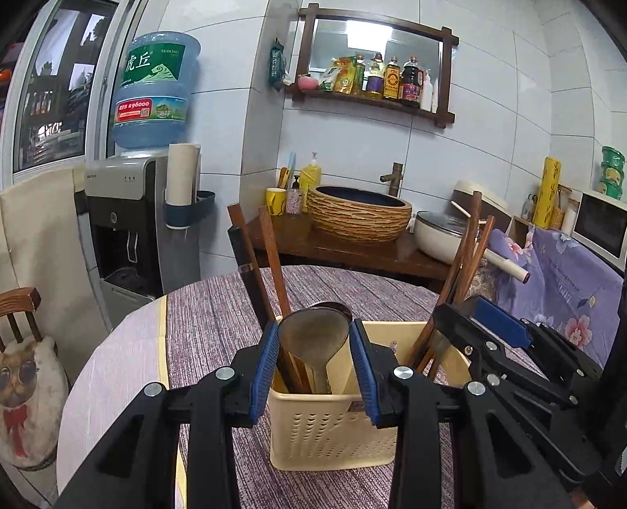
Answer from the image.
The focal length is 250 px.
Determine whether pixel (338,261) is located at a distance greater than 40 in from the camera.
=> no
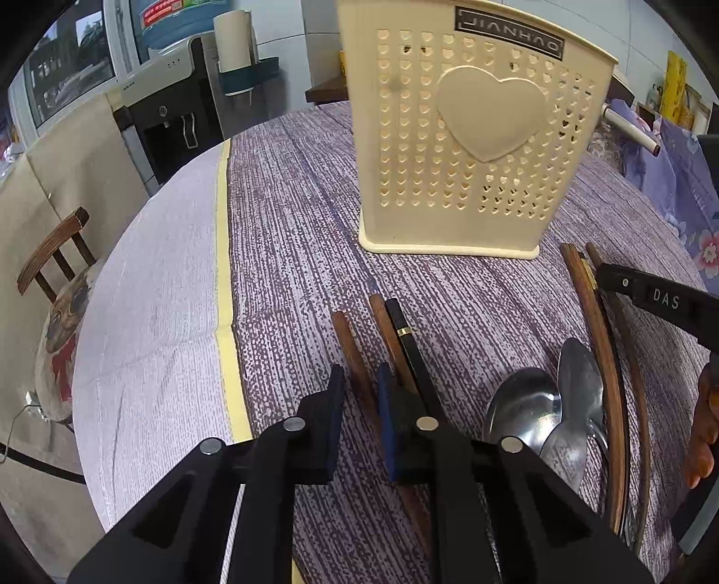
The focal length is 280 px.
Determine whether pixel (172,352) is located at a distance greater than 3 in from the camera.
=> yes
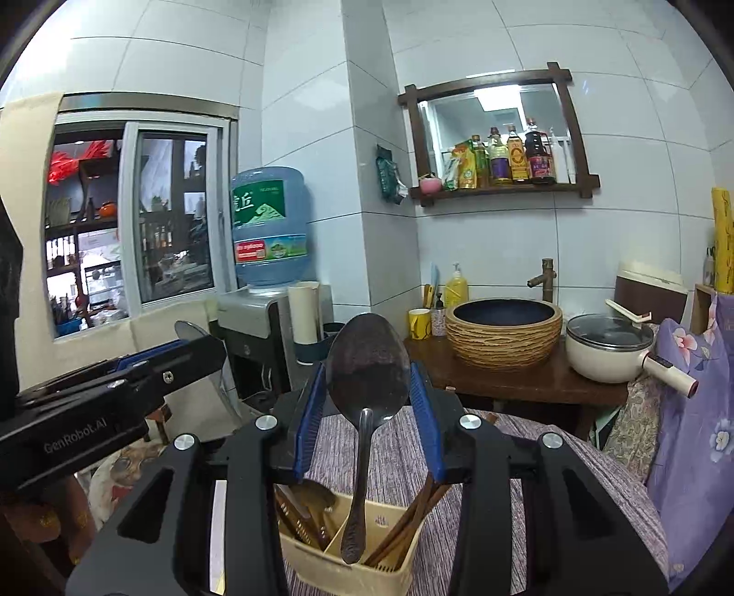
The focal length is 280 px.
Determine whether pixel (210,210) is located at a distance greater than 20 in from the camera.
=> yes
